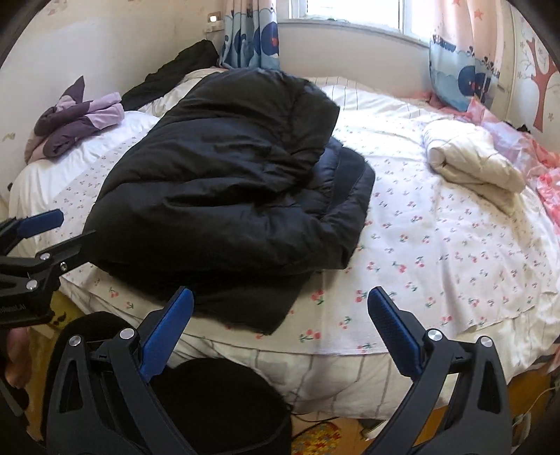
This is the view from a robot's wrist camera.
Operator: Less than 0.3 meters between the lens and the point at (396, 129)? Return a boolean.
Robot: False
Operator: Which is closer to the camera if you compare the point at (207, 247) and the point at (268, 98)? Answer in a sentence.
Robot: The closer one is the point at (207, 247).
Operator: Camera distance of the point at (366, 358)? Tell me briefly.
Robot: About 0.166 meters from the camera.
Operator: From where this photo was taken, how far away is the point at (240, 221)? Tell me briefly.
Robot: Somewhere near 0.143 meters.
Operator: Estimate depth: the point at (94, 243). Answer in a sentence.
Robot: That's 0.154 meters.
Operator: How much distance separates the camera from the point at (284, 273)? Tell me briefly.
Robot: 0.167 meters from the camera.
